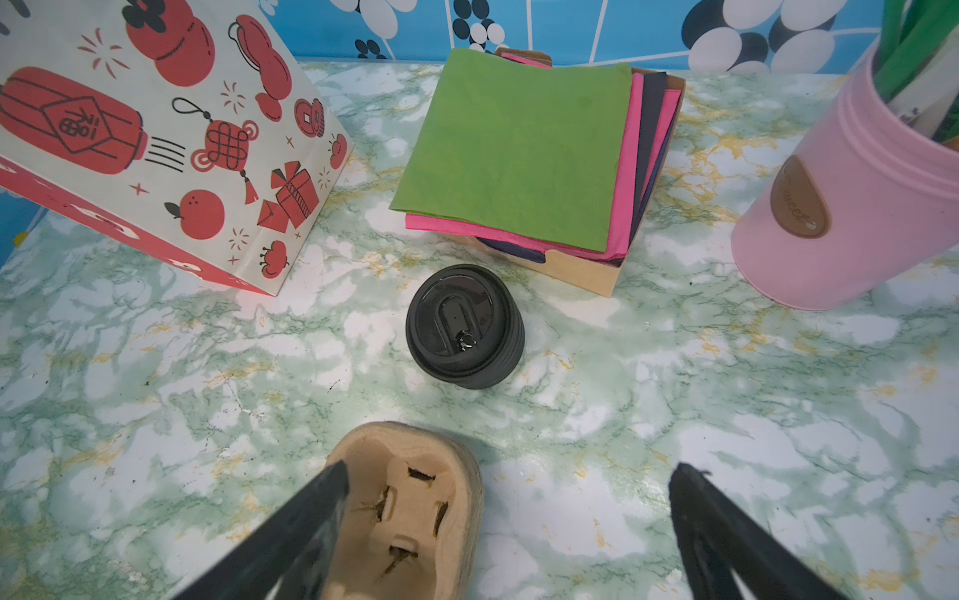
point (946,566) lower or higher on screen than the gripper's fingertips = lower
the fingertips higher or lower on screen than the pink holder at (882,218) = lower
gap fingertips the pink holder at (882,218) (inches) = 10
